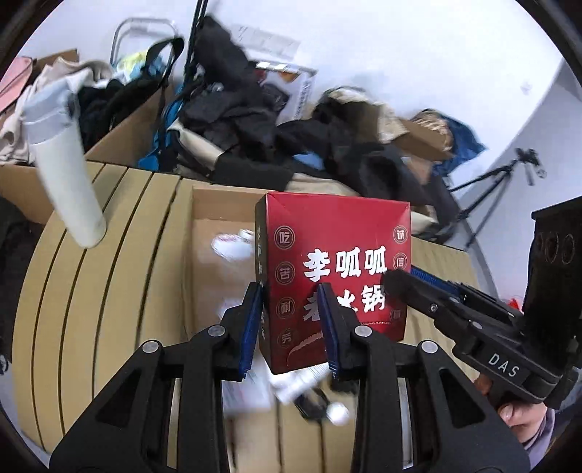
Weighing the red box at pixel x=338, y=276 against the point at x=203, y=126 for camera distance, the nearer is the red box at pixel x=338, y=276.
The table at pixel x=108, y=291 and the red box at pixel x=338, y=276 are 28 cm apart.
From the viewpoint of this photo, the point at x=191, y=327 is 22 cm away.
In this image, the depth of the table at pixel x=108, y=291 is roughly 21 cm.
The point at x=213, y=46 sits 40 cm from the camera.
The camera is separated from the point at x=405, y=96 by 70 cm.
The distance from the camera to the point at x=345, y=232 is 12 cm.
